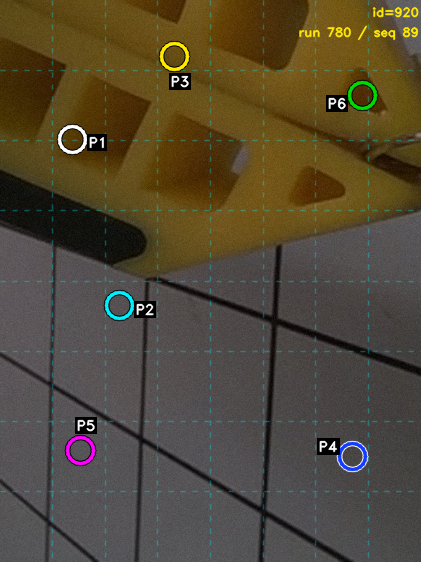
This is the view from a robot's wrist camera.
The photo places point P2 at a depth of 50 centimeters.
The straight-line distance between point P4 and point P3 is 32 centimeters.
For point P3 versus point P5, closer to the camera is point P3.
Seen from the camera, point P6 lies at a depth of 10 centimeters.
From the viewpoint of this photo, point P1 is 10 centimeters away.
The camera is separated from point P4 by 39 centimeters.
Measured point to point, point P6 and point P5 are 49 centimeters apart.
